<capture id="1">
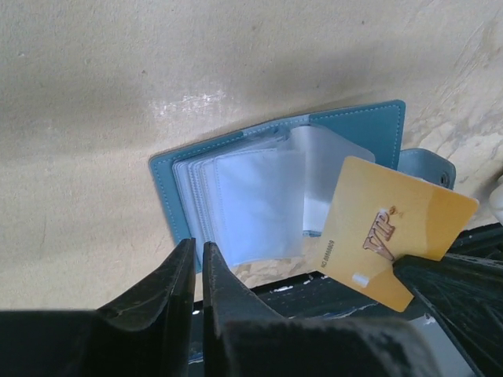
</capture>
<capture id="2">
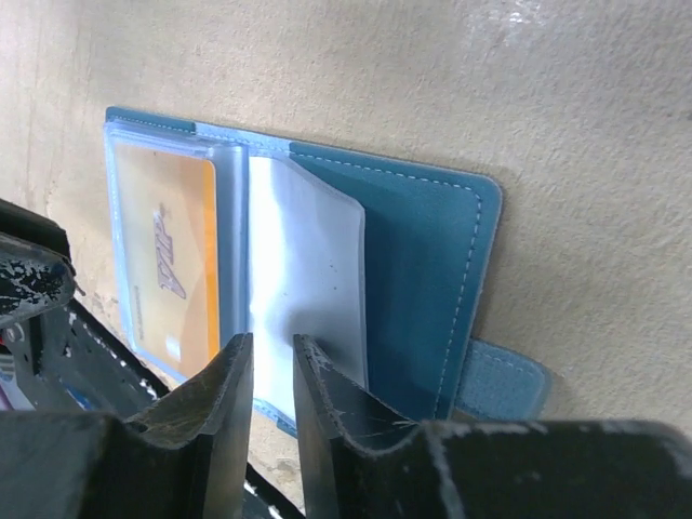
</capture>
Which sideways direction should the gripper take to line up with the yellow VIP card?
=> left
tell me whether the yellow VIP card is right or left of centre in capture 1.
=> right
